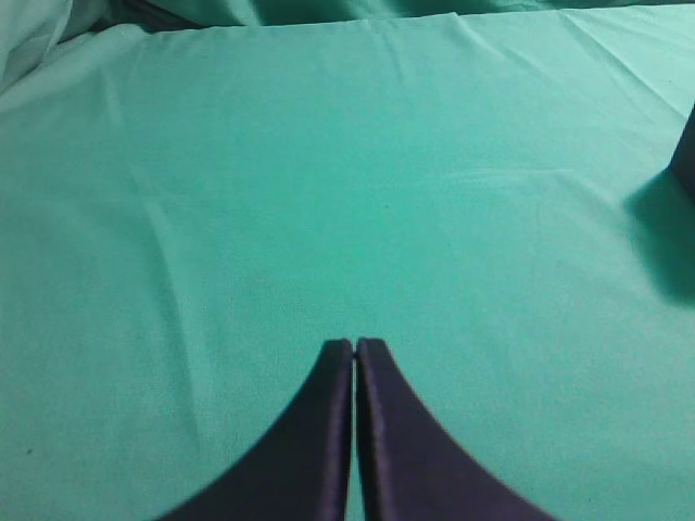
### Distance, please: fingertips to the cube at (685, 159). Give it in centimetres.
I'd put it at 34.2 centimetres.

